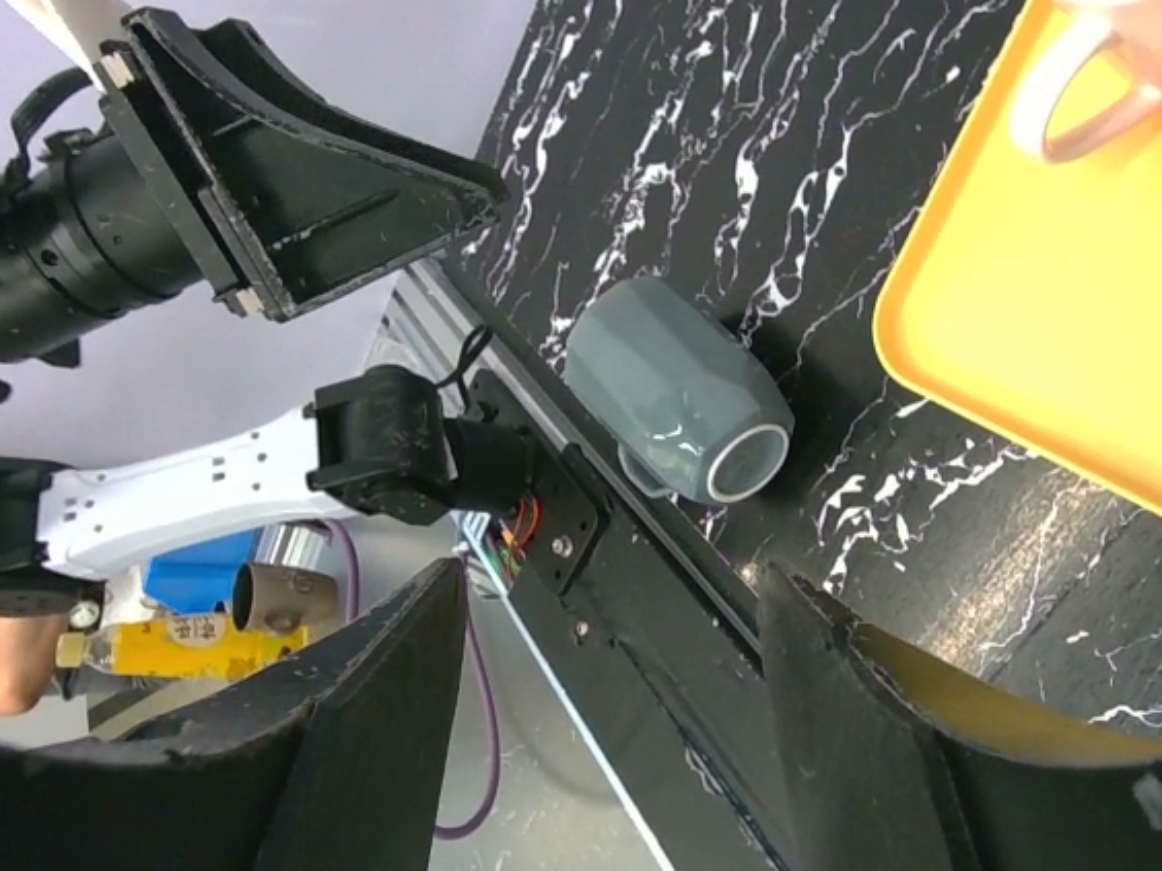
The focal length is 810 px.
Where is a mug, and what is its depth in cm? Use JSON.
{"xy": [697, 416], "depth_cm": 37.0}
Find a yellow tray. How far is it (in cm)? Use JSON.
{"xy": [1080, 305], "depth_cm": 31.1}
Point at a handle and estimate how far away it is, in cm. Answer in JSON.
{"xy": [1090, 36], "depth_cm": 24.6}
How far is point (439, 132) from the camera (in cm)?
69.8
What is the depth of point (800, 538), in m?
0.40
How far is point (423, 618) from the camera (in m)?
0.12
